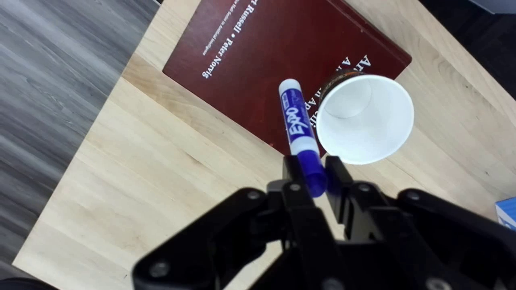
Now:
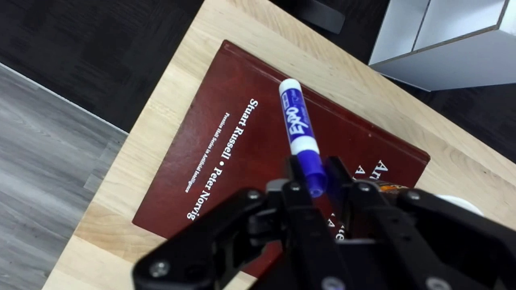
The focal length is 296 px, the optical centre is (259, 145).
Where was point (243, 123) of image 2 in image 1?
[254, 2]
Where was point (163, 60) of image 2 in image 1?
out of view
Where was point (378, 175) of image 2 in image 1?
[361, 68]
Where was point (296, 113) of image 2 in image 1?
moved
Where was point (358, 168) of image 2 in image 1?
[345, 59]
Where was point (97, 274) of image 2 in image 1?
[137, 109]
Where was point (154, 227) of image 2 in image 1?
[178, 78]
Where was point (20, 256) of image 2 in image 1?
[80, 109]
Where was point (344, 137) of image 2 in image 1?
[338, 29]
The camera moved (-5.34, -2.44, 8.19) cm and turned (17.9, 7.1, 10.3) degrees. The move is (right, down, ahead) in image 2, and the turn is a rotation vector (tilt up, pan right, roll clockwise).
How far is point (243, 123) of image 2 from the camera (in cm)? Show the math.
Same point in image 1: (254, 2)
Lens distortion: small
Corrected for the turn = (254, 2) rotated by (-17.9, -7.1, -10.3) degrees = (203, 109)
Parallax in x = 203 − 243 = -40 px
Pixels from centre = 203 − 259 = -56 px
Depth = (focal length × move right − pixels from centre × move ahead) ÷ parallax = (296 × (-5.34) − (-56) × 8.19) ÷ (-40) = (-1580.64 − (-458.64)) ÷ (-40) = -1122 ÷ (-40) = 28.1 cm
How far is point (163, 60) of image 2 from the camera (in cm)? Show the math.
Same point in image 1: out of view, so can't triangulate
Depth by eye ≈ 112.8 cm
